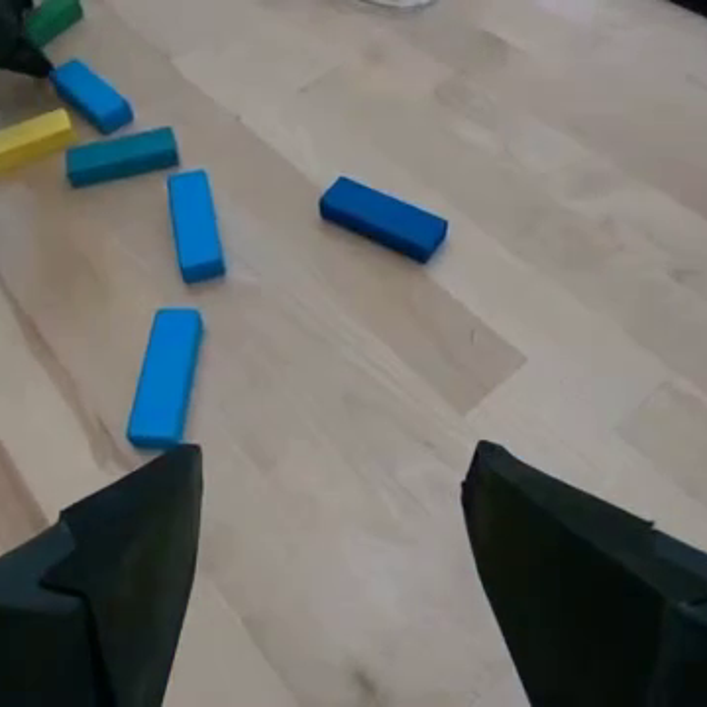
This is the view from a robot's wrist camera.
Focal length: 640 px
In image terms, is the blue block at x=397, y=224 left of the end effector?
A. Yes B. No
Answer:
B
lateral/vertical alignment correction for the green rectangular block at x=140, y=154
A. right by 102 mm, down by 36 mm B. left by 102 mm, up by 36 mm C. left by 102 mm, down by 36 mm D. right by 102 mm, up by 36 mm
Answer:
B
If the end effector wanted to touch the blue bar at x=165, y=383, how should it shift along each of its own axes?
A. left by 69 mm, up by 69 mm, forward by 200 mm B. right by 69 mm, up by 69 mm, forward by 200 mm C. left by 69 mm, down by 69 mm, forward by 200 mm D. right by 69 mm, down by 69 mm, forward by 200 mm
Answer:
C
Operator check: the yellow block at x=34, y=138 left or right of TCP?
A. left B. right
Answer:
A
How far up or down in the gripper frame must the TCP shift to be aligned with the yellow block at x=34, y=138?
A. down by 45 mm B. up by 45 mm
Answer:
B
